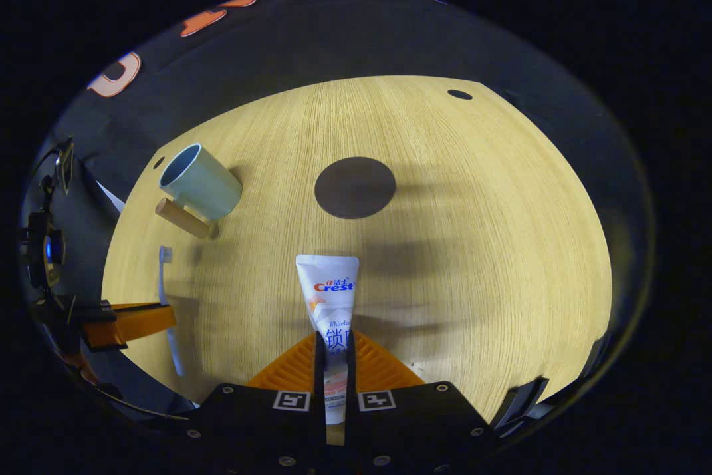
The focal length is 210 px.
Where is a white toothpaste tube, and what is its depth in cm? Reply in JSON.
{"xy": [328, 271], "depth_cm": 14.5}
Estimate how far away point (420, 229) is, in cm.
17.2
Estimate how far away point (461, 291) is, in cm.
14.5
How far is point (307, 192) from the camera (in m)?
0.22
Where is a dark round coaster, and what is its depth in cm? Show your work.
Pixel: (354, 185)
Edges: (315, 187), (395, 187)
Apparent span = 395 - 315 = 80 px
True span ≈ 8.0 cm
Distance from the camera = focal length * true span / apparent span = 210 * 8.0 / 80 = 21.0 cm
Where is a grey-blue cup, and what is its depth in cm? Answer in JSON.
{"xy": [201, 185], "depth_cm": 18.5}
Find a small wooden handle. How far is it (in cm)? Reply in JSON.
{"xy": [171, 211], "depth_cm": 16.1}
